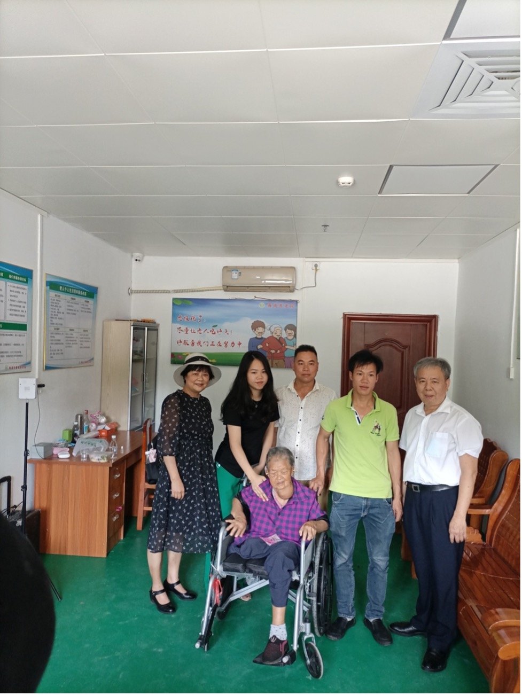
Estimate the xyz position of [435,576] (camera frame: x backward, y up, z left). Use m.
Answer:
(-2.20, -1.13, -0.86)

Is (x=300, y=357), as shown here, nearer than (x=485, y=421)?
Yes

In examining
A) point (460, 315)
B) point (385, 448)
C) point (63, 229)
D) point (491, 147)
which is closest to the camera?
point (491, 147)

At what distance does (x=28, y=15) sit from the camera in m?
1.30

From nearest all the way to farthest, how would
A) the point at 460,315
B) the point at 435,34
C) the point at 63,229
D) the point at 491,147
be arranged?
1. the point at 435,34
2. the point at 491,147
3. the point at 63,229
4. the point at 460,315

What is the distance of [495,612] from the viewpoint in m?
1.73

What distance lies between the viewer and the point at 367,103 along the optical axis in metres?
1.69

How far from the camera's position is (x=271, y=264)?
4793 millimetres

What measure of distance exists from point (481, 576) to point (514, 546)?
0.29m

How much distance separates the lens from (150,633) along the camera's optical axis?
7.70ft

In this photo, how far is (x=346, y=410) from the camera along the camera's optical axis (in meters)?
2.40

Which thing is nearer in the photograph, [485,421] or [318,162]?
[318,162]

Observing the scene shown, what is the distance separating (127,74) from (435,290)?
12.7ft

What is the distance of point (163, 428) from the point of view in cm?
249

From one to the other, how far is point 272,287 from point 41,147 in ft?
9.09

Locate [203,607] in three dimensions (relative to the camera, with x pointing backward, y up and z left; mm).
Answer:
(-2600, -1522, 334)

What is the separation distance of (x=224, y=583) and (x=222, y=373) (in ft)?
8.75

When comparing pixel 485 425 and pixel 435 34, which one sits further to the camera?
pixel 485 425

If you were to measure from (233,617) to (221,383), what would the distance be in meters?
2.62

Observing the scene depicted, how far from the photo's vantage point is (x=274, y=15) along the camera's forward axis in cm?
124

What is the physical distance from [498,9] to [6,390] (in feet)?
10.1

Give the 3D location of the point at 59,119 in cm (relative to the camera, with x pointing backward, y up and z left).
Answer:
(-192, 98, 87)

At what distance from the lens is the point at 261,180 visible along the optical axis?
8.34ft
